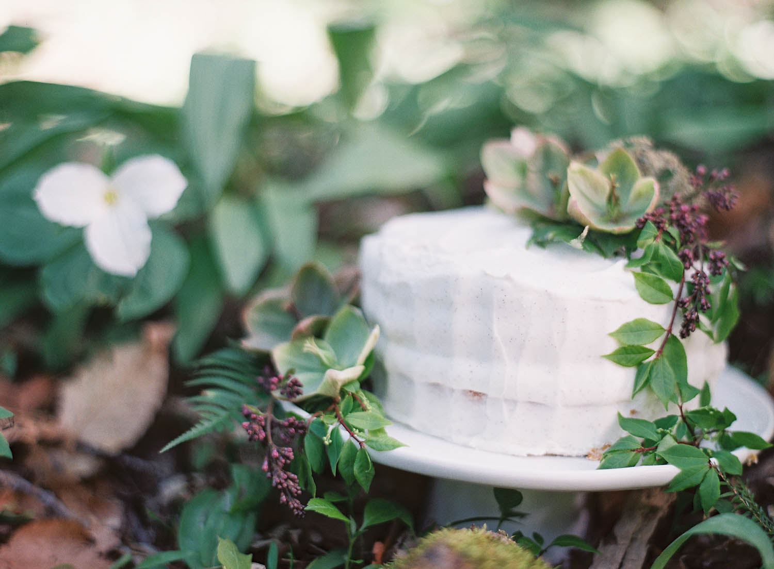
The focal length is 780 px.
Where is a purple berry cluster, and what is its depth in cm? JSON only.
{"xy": [694, 239], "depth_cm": 35.3}
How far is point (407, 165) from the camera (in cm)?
53.9
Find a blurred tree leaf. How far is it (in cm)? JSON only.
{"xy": [216, 117], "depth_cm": 48.6}
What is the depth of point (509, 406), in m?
0.339
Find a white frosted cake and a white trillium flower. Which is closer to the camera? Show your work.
White frosted cake: at (505, 334), depth ≈ 33.7 cm
White trillium flower: at (111, 205), depth ≈ 44.7 cm
Compare the depths: 33.7 < 44.7
Closer: white frosted cake
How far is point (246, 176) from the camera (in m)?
0.569
